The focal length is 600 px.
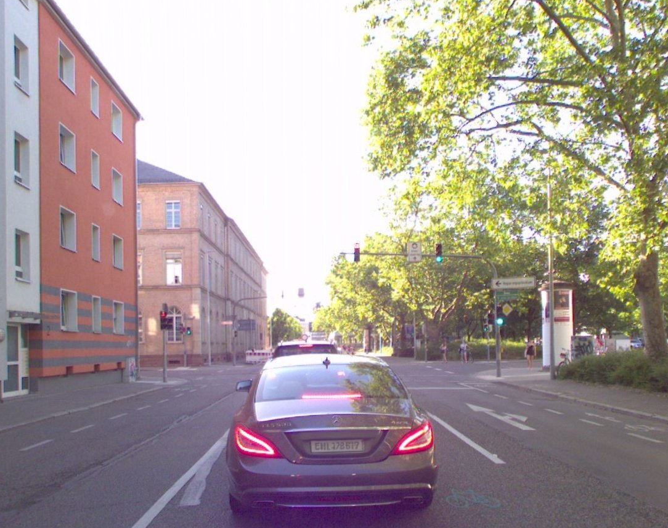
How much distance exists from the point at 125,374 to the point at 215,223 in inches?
1115

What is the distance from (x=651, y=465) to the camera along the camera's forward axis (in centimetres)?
728

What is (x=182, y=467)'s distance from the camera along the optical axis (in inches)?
288

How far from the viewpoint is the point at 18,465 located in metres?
7.79

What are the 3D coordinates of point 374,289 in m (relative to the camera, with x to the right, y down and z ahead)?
(4.28, 2.94, 66.24)

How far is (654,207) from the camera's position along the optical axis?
17503 millimetres

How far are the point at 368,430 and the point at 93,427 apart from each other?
28.9 ft

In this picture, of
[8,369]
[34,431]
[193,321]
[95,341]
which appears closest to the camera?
[34,431]

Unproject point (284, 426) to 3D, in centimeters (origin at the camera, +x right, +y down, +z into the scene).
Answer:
(-40, 126, 452)

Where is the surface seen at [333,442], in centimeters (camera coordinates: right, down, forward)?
(-2, 138, 454)

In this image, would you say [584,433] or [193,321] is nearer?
[584,433]

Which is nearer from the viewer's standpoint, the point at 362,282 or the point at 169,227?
the point at 169,227

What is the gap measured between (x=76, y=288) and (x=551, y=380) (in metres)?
17.3

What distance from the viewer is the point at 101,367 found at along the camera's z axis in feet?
73.6

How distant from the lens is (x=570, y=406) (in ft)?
47.0

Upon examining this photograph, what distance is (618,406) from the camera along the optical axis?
1385 centimetres

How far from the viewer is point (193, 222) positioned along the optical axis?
4503cm

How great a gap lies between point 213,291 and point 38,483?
43.9m

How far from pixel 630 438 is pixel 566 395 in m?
7.61

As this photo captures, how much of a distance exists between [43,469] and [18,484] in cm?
83

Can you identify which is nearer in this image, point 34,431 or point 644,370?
point 34,431

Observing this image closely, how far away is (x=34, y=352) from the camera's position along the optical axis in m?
17.8

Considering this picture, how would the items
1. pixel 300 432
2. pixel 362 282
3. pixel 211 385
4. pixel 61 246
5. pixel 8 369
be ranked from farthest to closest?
pixel 362 282, pixel 211 385, pixel 61 246, pixel 8 369, pixel 300 432
